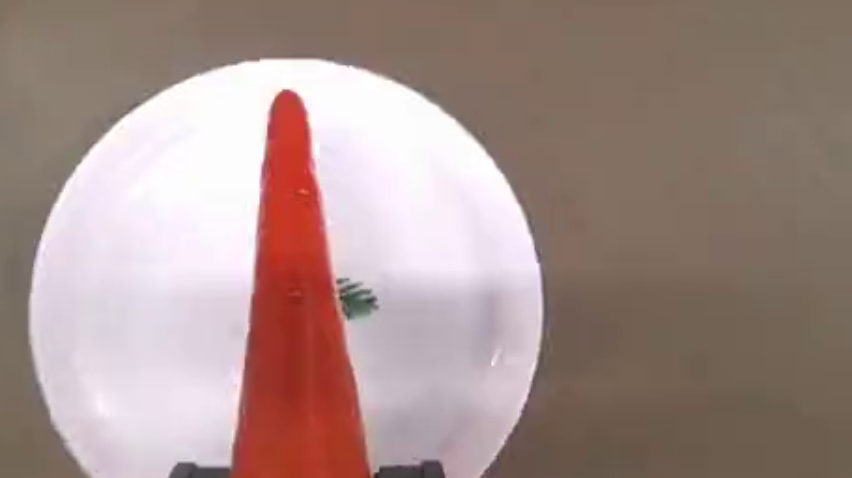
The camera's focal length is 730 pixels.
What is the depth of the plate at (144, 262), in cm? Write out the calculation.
Real span ≈ 18.4 cm
Opposite edges: (30, 300), (539, 267)
Span in pixels = sqrt((539 - 30)^2 + (300 - 267)^2) = 510 px
Distance from the camera = focal length * real span / span in pixels = 730 * 18.4 / 510 = 26.3 cm
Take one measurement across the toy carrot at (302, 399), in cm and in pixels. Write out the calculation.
Real span ≈ 2.3 cm
Opposite edges: (241, 394), (358, 404)
Span in pixels = sqrt((358 - 241)^2 + (404 - 394)^2) = 117 px
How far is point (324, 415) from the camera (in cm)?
13.3
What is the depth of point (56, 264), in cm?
25.4
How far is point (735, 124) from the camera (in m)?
0.292
